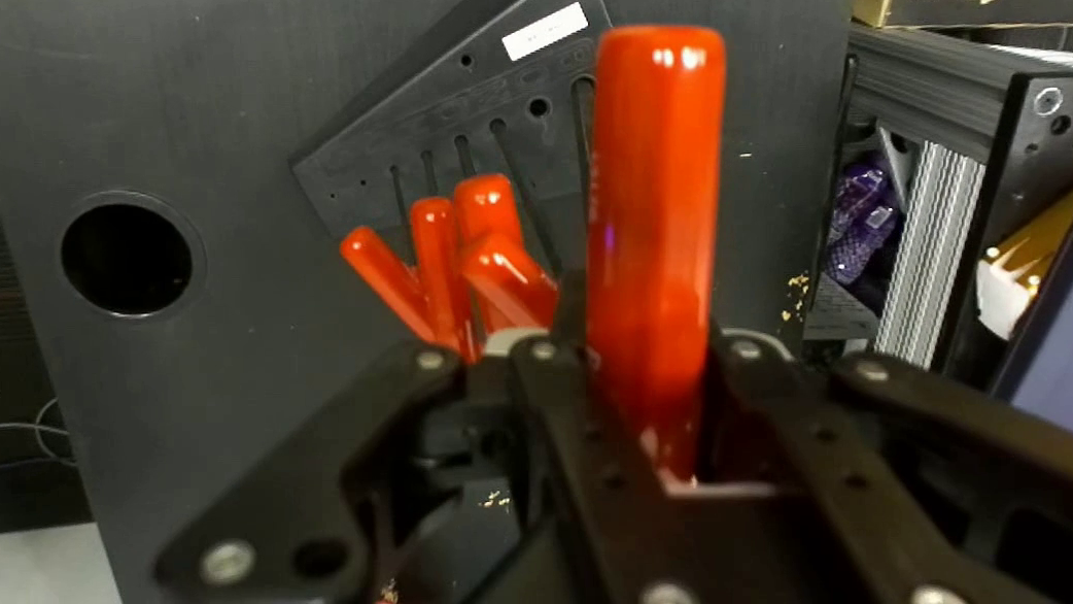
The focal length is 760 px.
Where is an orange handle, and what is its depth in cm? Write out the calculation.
Position in the image: (660, 76)
Edges: (588, 246), (713, 254)
Size in the image = √((713 − 588)² + (254 − 246)²) = 125 px
Physical size ≈ 2.1 cm
Depth = focal length × physical size ÷ size in the image = 760 × 2.1 ÷ 125 = 12.8 cm
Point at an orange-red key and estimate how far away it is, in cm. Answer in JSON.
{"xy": [431, 210], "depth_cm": 23.5}
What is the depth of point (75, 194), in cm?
42.6
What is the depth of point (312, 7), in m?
0.40
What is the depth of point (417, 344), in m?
0.13
